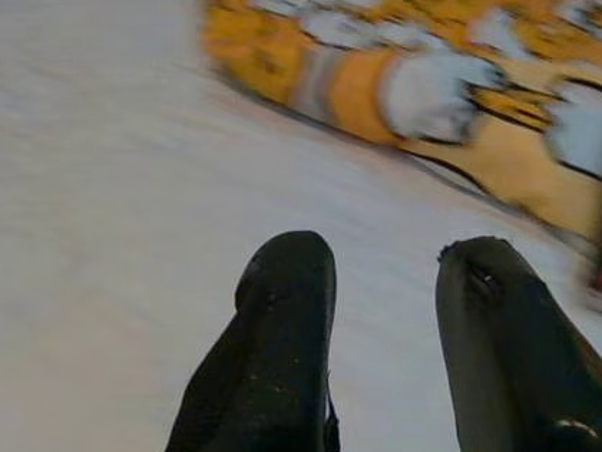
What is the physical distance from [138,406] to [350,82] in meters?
0.317

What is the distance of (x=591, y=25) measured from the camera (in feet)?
2.322

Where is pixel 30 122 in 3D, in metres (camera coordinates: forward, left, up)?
(0.599, 0.267, 0.102)

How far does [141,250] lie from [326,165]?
6.70 inches

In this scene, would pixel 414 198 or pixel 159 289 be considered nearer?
pixel 159 289

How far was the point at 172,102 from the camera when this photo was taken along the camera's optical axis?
61.3 cm

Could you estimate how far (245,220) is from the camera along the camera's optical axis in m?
0.457

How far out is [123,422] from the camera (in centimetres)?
33.0

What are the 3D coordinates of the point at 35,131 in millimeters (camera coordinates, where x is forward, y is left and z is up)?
(583, 255, 91)

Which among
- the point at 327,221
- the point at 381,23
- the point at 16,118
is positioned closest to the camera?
the point at 327,221

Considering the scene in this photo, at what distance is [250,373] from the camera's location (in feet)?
0.212

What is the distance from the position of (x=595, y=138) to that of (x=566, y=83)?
8.4 centimetres

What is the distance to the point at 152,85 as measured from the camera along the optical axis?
650mm

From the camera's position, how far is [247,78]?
22.77 inches

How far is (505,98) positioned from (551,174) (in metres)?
0.088

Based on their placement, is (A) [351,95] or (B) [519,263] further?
(A) [351,95]

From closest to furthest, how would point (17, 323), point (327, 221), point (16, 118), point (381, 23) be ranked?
point (17, 323) → point (327, 221) → point (16, 118) → point (381, 23)

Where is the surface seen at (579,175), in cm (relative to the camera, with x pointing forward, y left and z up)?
(41.4, -20.2, 3.6)

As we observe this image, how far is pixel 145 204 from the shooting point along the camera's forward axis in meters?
0.481

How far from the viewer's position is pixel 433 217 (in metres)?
0.446

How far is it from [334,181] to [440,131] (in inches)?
3.75

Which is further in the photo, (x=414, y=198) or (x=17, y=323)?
(x=414, y=198)
